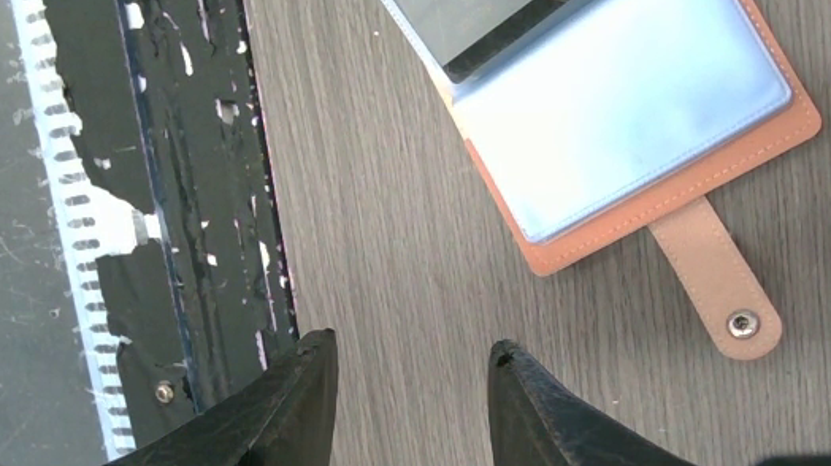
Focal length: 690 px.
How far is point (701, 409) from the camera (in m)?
0.25
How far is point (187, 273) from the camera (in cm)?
32.0
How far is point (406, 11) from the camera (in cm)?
24.0
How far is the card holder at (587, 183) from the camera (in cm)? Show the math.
Physical span ~ 12.7 cm
Edges: (573, 13), (766, 352)
Apparent span = sqrt((766 - 573)**2 + (352 - 13)**2) = 390 px
Depth = focal length * physical span / apparent span = 690 * 12.7 / 390 = 22.5 cm
